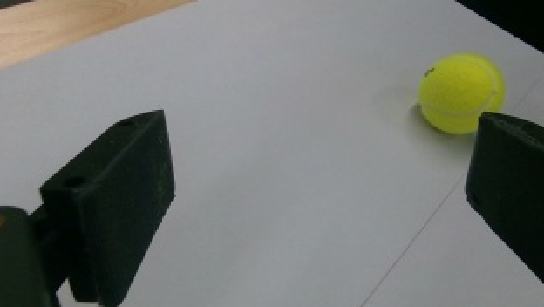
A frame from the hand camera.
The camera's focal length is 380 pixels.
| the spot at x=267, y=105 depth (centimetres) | 31.2 |
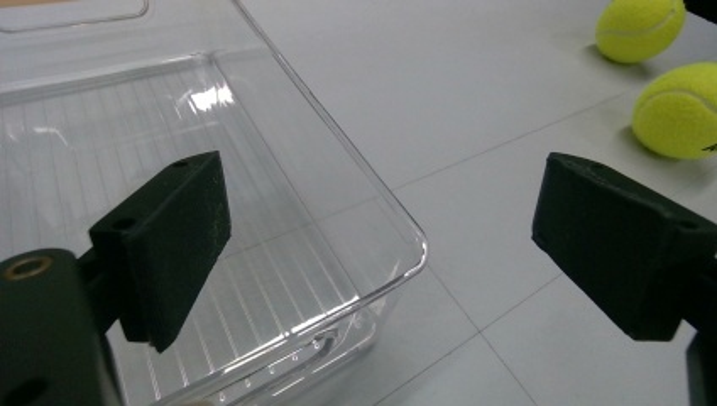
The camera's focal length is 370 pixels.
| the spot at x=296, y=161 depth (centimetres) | 22.6 |
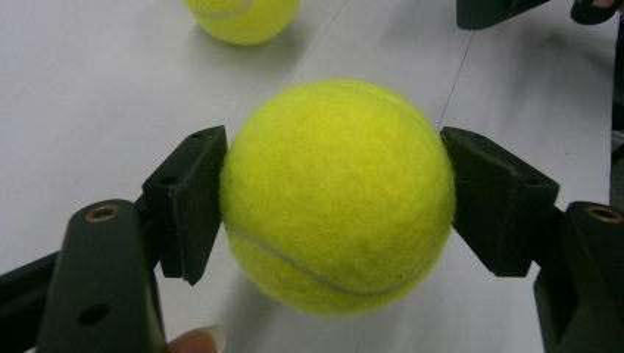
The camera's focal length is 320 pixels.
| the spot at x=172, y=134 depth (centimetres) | 16.4 |
